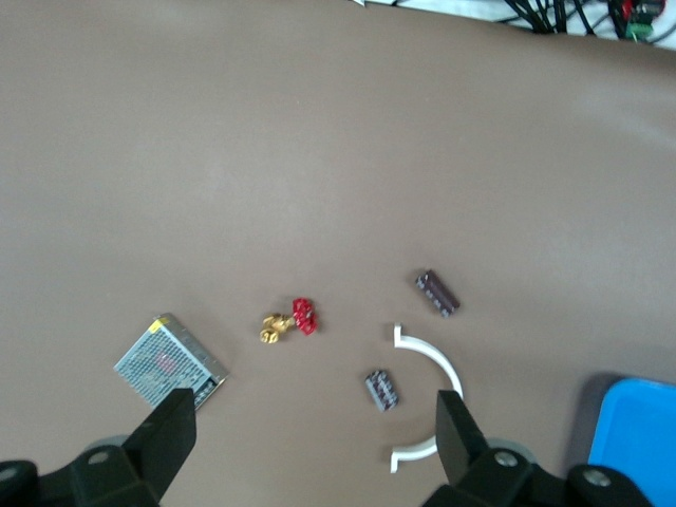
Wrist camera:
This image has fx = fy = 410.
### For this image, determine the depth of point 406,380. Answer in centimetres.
56.6 cm.

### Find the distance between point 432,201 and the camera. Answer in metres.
0.553 m.

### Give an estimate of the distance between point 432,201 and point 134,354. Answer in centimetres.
47.1 cm.

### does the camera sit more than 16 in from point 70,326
Yep.

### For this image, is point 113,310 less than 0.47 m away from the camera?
Nope.

